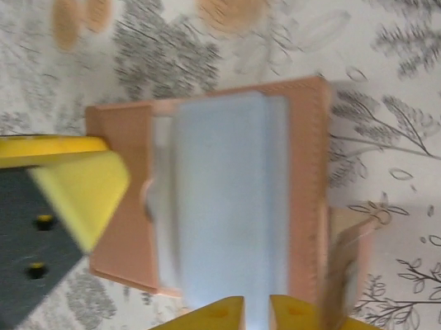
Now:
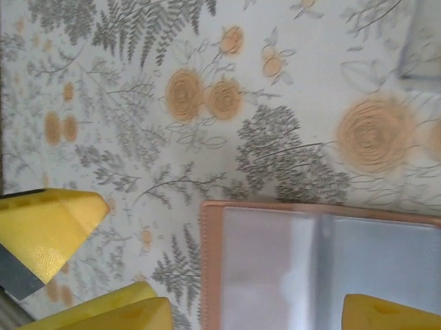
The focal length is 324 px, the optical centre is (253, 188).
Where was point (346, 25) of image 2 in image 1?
out of view
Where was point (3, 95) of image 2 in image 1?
out of view
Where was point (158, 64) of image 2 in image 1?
out of view
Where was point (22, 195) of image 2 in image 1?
out of view
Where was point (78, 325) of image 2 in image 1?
on the gripper
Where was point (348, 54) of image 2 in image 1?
out of view
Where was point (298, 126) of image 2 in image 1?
[162, 7]
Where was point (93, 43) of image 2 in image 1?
out of view
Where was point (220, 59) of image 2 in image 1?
out of view
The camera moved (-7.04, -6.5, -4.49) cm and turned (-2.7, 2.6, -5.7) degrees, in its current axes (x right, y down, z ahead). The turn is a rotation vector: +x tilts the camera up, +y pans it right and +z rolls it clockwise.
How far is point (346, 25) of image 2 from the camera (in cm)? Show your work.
In image 1: out of view, so can't triangulate
Depth by eye ~ 17.6 cm
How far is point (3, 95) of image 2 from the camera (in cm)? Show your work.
In image 1: out of view, so can't triangulate
Depth by eye ~ 43.9 cm
